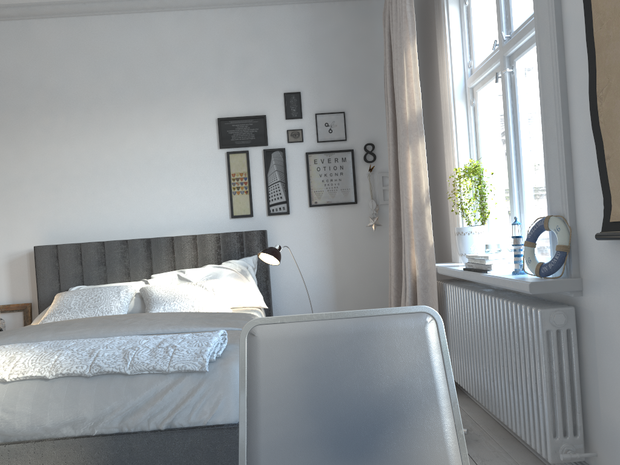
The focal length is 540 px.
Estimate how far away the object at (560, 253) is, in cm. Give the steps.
Endpoints: (547, 216), (547, 277)
Real span ~ 22.4 cm
Span in the image = 277 - 216 = 61 px
Distance from the camera = focal length * real span / span in the image = 540 * 22.4 / 61 = 198.3 cm
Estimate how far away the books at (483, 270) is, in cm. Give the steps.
Endpoints: (463, 270), (527, 272)
Real span ~ 29.2 cm
Span in the image = sqrt((527 - 463)**2 + (272 - 270)**2) = 64 px
Distance from the camera = focal length * real span / span in the image = 540 * 29.2 / 64 = 246.4 cm
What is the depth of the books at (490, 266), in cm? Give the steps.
Endpoints: (464, 265), (524, 268)
Real span ~ 27.4 cm
Span in the image = sqrt((524 - 464)**2 + (268 - 265)**2) = 60 px
Distance from the camera = focal length * real span / span in the image = 540 * 27.4 / 60 = 246.6 cm
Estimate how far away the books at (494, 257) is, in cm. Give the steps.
Endpoints: (466, 258), (523, 255)
Real span ~ 25.8 cm
Span in the image = sqrt((523 - 466)**2 + (258 - 255)**2) = 57 px
Distance from the camera = focal length * real span / span in the image = 540 * 25.8 / 57 = 244.4 cm
